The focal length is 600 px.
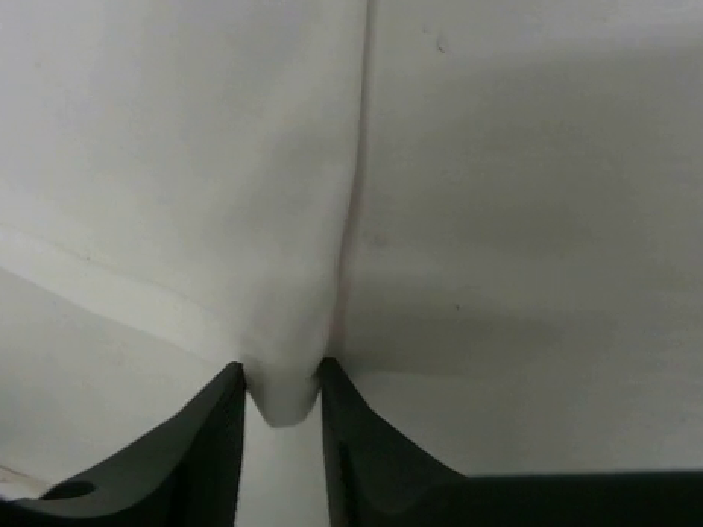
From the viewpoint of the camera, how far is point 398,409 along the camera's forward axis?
0.145 metres

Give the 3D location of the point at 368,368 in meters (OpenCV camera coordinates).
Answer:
(0.004, 0.025, 0.145)

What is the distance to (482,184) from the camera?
11.6cm

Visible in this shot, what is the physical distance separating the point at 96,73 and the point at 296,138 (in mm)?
62

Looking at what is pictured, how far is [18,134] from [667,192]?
0.568ft

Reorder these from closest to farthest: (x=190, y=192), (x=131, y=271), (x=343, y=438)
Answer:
(x=343, y=438), (x=190, y=192), (x=131, y=271)

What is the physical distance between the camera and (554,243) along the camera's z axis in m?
0.113

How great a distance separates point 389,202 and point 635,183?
45 millimetres

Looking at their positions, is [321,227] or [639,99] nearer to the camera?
[639,99]

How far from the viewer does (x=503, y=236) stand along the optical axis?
117 mm

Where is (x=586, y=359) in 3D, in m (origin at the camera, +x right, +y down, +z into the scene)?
(0.045, 0.019, 0.118)

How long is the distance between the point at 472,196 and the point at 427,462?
5.4 cm

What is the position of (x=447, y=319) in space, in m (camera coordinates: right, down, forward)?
(0.020, 0.012, 0.130)

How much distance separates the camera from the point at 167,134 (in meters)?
0.148

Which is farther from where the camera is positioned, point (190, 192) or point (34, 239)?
point (34, 239)

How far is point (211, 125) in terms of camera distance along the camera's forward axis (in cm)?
14.1

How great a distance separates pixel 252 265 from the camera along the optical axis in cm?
15.0

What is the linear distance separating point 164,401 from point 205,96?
0.103 m

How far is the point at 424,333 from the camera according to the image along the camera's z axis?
0.134 meters

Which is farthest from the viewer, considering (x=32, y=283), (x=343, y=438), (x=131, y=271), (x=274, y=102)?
(x=32, y=283)

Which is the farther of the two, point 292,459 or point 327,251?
point 292,459

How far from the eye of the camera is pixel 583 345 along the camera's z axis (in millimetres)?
118

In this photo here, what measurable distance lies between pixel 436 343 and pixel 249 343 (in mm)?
54
